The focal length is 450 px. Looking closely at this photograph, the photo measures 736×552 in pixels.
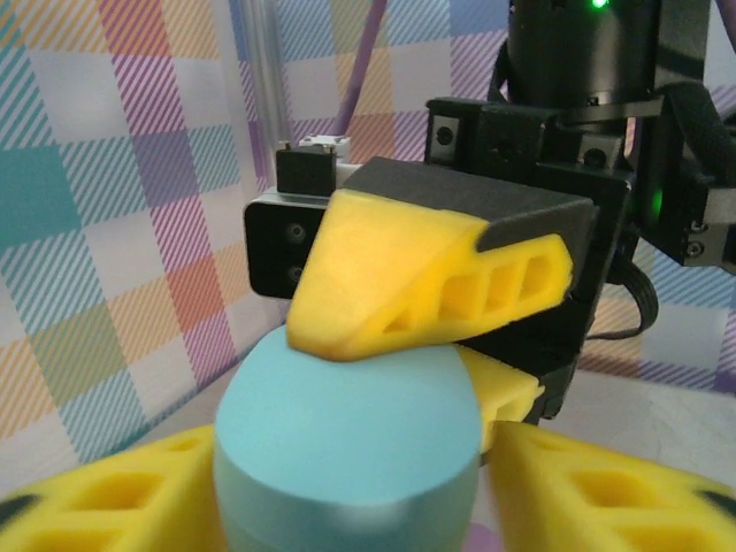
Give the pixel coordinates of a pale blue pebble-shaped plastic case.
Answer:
[345,415]

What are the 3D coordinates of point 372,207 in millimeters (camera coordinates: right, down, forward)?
(2, -13, 87)

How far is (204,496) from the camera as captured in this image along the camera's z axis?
0.072 metres

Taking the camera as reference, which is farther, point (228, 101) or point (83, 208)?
point (228, 101)

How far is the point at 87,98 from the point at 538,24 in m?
0.490

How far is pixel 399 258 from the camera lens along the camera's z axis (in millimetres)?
80

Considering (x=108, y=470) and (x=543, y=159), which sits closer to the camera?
(x=108, y=470)

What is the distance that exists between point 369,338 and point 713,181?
16.1 centimetres

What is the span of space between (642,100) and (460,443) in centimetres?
16.9

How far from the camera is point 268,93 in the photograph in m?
0.709

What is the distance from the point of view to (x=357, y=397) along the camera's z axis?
0.232ft

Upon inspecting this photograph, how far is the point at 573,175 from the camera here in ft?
0.381

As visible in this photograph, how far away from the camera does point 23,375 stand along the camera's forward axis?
44.7 cm

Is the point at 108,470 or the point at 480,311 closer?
the point at 108,470

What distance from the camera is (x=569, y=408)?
0.526m

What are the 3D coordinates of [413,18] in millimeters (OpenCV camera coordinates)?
(70, -350, 607)

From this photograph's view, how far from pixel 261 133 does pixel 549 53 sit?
0.634 metres

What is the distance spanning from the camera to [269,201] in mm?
171
